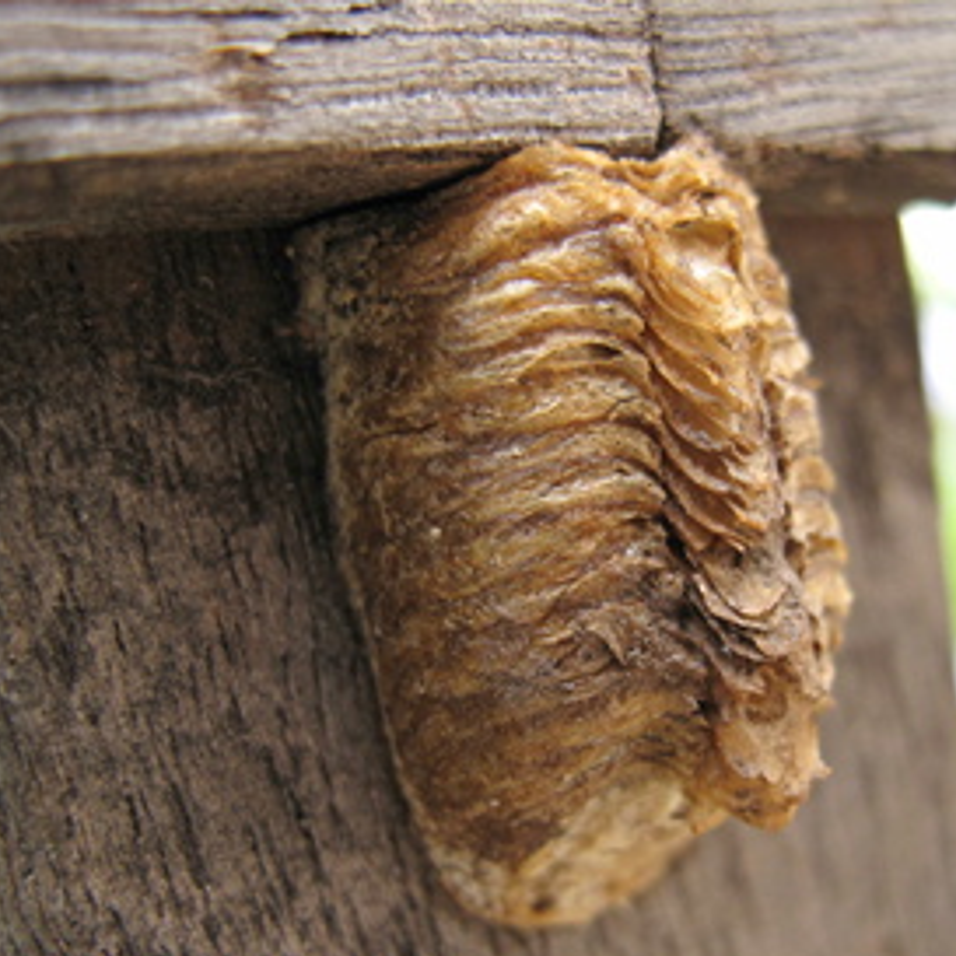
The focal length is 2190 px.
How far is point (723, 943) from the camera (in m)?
0.095
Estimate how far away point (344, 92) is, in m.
0.069
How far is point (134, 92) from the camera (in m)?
0.065
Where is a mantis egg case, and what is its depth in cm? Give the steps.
Position in the image: (579, 513)
Opposite edges: (537, 148), (621, 898)
Size in pixels = sqrt((621 - 537)^2 + (898 - 148)^2) = 755 px
Actual size ≈ 2.6 cm
Depth = focal length * actual size / size in pixels = 2190 * 2.6 / 755 = 7.5 cm
